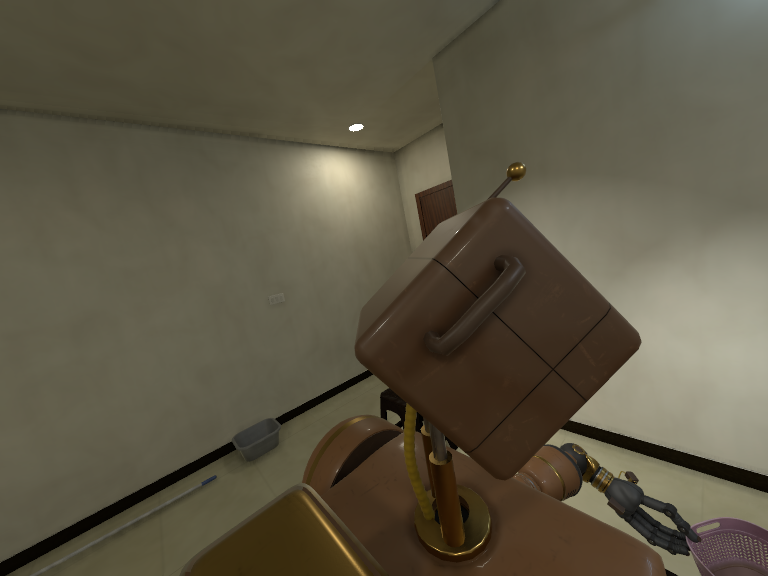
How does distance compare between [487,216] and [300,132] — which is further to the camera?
[300,132]

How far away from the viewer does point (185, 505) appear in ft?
6.360

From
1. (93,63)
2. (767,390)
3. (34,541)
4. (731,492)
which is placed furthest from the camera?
(34,541)

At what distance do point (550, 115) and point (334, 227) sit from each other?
222.2 centimetres

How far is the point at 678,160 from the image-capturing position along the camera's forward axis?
4.197 ft

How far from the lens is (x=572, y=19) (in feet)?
4.721

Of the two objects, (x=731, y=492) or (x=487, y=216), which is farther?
(x=731, y=492)

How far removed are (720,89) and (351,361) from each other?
3230 millimetres

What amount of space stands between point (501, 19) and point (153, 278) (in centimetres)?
294.6

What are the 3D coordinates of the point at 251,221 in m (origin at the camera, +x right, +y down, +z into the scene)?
(-1.241, -0.623, 2.631)

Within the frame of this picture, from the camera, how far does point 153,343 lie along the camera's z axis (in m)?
2.146

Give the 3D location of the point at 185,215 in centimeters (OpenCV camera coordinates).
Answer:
(-162.9, -59.5, 230.5)

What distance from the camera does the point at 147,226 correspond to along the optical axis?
2.148m

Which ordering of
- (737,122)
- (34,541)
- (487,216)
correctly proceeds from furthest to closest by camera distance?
(34,541) → (737,122) → (487,216)

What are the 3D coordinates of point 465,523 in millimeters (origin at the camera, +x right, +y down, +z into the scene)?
(80, 232, 276)

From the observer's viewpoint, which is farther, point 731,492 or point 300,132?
point 300,132

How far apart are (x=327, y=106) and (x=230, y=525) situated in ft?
10.207

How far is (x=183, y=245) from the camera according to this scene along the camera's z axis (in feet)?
7.510

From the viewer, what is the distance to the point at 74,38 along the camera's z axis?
1.380 metres

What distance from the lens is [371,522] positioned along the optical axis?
1.009ft

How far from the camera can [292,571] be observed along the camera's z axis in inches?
7.20

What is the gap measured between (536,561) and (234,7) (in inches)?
85.13

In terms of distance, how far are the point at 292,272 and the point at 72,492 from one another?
213.6 cm
